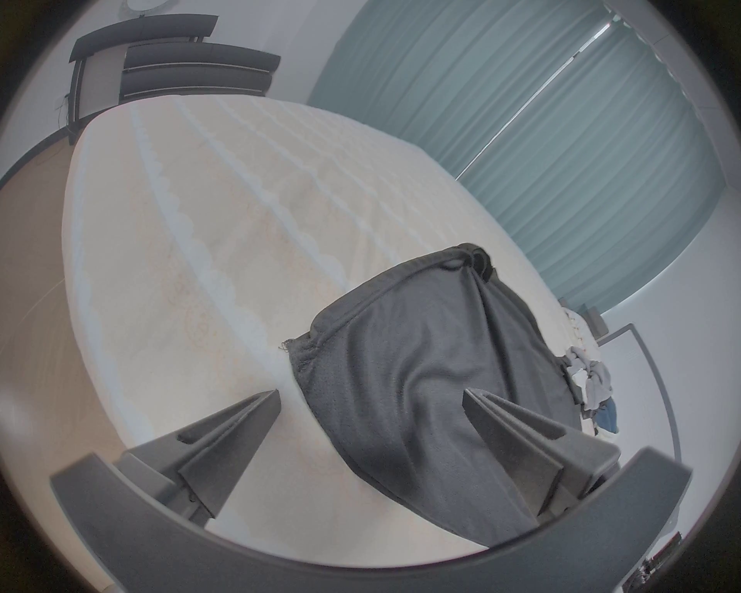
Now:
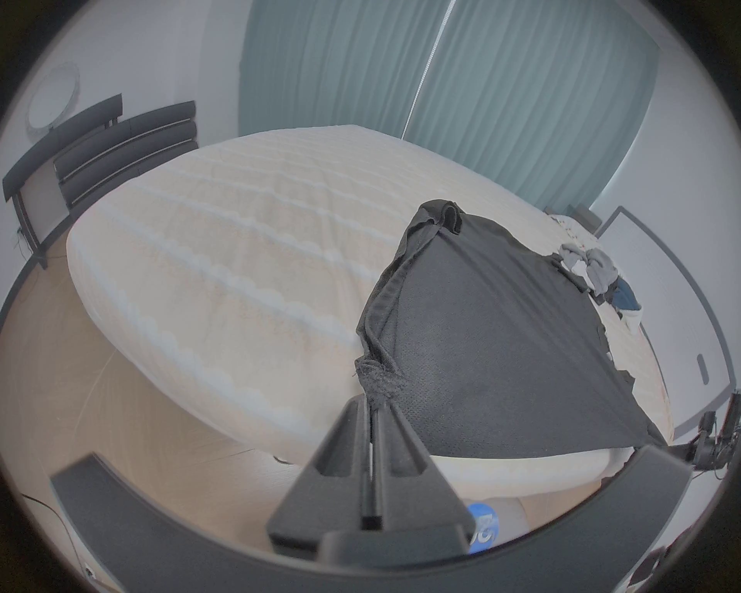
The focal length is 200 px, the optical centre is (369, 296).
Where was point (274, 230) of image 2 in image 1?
[296, 223]
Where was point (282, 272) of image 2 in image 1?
[282, 291]
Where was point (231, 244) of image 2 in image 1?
[232, 219]
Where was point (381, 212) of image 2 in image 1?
[426, 252]
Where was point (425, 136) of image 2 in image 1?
[478, 187]
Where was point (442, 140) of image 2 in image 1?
[492, 197]
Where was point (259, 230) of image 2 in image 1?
[277, 216]
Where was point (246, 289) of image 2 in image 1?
[220, 298]
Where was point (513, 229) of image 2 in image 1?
[537, 317]
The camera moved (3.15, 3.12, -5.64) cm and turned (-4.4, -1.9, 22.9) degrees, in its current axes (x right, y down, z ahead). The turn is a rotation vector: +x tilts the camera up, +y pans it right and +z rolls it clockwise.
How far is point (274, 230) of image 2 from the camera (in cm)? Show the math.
Match in image 1: (296, 223)
Lens distortion: too large to triangulate
Estimated depth ≈ 20.9 cm
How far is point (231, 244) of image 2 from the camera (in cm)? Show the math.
Match in image 1: (232, 219)
Lens distortion: too large to triangulate
Estimated depth ≈ 18.0 cm
